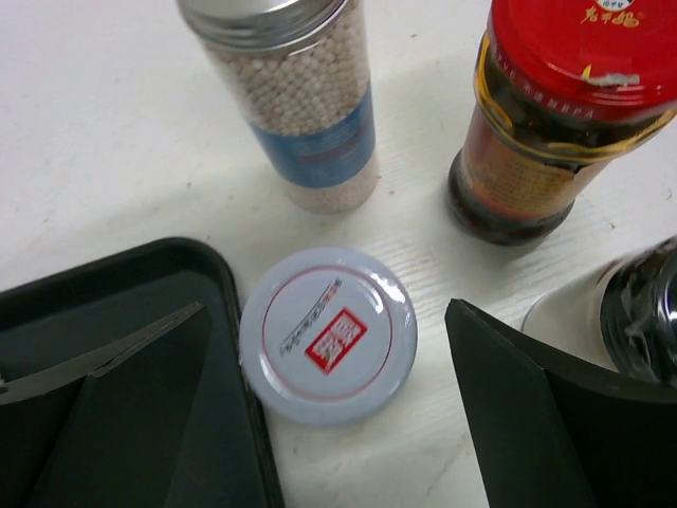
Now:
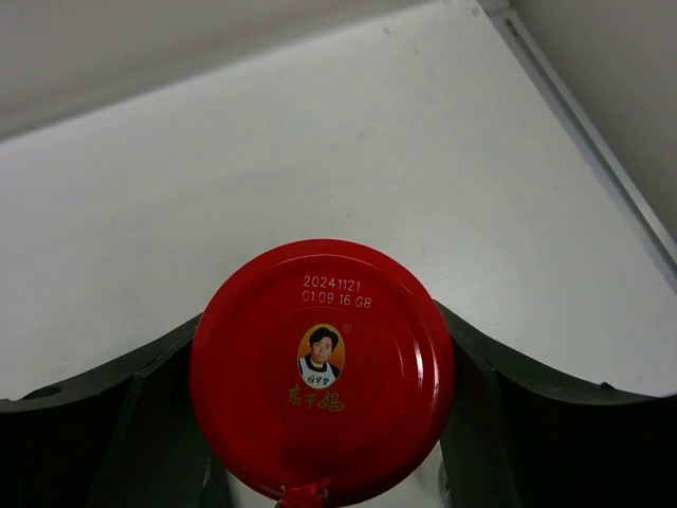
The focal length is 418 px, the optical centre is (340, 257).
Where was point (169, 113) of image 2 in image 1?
out of view
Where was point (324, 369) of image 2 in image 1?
moved
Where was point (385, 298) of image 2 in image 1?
moved
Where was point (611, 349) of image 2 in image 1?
out of view
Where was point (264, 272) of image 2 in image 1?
moved
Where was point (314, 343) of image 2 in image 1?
moved
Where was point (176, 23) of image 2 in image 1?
out of view
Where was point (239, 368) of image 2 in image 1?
moved
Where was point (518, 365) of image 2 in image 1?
on the gripper
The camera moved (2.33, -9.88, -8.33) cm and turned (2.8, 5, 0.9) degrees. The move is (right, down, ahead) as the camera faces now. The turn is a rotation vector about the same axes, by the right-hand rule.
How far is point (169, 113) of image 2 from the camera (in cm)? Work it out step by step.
In image 1: out of view, so can't triangulate
Depth by eye ≈ 42.3 cm
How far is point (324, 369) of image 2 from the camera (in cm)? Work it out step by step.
In image 1: it moved, so can't triangulate
Depth by eye ≈ 9.8 cm
